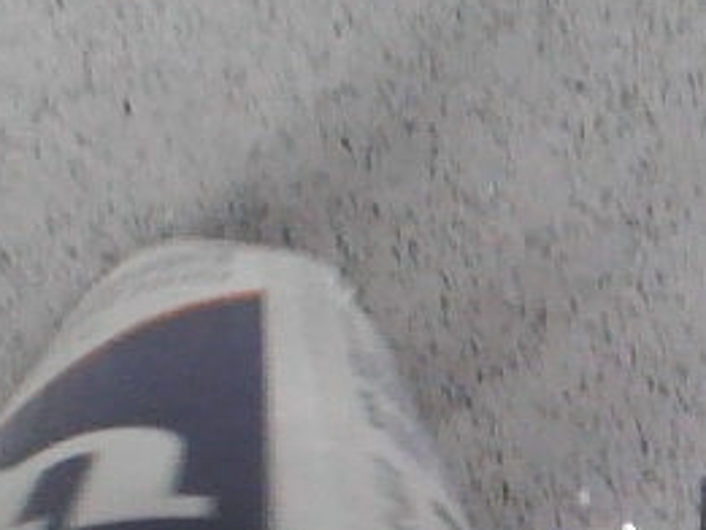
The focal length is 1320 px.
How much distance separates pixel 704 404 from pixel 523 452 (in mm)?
45

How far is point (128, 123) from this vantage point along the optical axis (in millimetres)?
325

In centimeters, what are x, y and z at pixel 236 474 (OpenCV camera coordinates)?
(-1.0, 1.9, 12.0)

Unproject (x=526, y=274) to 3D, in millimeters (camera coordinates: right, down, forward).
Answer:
(42, 2, 317)

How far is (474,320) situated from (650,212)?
52mm

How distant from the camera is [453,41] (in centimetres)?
33.1

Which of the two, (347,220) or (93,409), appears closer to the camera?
(93,409)

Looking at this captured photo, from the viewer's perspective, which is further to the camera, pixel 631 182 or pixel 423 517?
pixel 631 182

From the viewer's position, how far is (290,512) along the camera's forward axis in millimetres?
112

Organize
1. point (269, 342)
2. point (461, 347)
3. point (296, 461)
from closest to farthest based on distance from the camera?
1. point (296, 461)
2. point (269, 342)
3. point (461, 347)

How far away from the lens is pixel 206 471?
12.0 centimetres

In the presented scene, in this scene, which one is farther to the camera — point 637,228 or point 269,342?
point 637,228

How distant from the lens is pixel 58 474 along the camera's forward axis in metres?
0.123

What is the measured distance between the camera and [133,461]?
0.404 ft

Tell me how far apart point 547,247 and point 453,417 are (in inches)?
1.88

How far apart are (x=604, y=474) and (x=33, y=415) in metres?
0.182

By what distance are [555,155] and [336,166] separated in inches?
2.12

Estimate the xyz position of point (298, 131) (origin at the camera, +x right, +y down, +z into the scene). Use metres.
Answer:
(-0.013, -0.032, 0.325)

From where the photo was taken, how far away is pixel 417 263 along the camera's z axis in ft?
1.040

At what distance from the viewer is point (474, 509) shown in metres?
0.303

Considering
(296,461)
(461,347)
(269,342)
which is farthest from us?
(461,347)

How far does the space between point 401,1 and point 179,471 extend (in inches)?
9.12

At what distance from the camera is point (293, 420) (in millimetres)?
140
